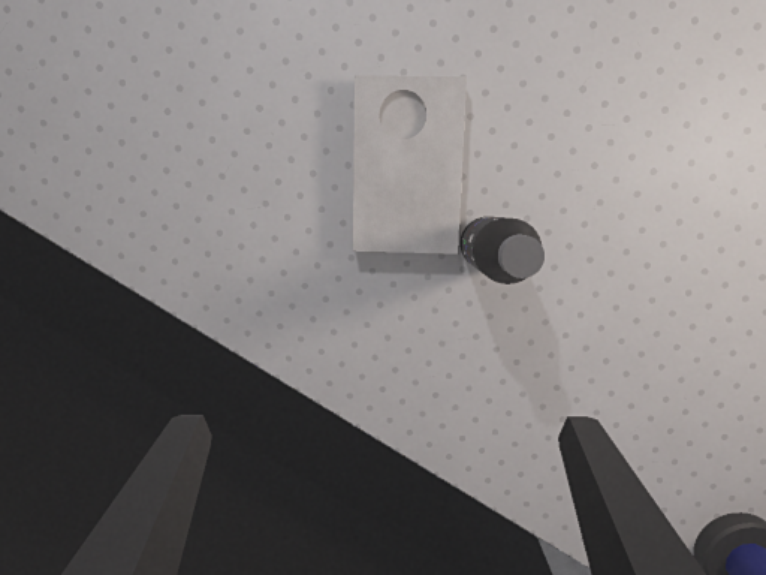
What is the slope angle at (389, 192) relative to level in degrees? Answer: 0
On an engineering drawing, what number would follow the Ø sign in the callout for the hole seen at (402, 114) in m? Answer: 0.04
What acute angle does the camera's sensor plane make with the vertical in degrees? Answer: 80
